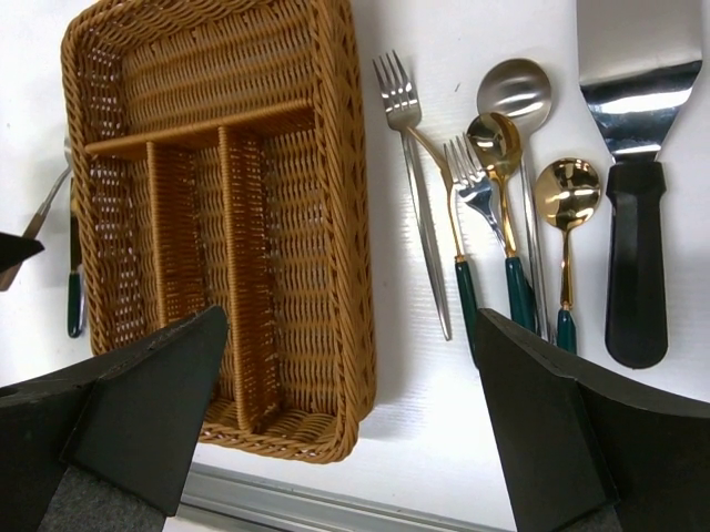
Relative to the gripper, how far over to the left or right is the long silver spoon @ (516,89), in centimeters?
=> Right by 10.4cm.
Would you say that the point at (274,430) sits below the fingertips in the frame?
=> Yes.
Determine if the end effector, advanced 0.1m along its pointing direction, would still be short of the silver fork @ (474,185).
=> Yes.
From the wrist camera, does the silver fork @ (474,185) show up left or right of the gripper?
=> Right.
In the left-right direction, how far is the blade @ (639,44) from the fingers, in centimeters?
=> Right by 17.4cm.
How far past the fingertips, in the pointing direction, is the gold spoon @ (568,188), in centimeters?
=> 13.7cm.
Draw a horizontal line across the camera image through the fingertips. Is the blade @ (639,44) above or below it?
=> Above.
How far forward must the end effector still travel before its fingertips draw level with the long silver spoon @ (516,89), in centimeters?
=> 19.1cm.
